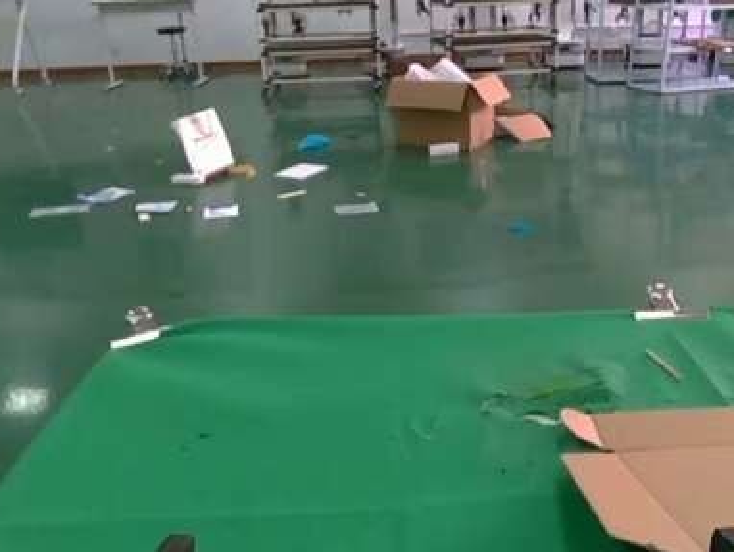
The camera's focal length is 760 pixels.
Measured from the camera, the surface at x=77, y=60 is 6343 mm away.
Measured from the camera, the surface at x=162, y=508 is 506 mm away.
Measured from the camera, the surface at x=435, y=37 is 5678 mm away.
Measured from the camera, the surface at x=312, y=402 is 610 mm away.
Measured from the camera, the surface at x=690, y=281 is 2609 mm away.
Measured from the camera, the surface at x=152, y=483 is 530 mm away.
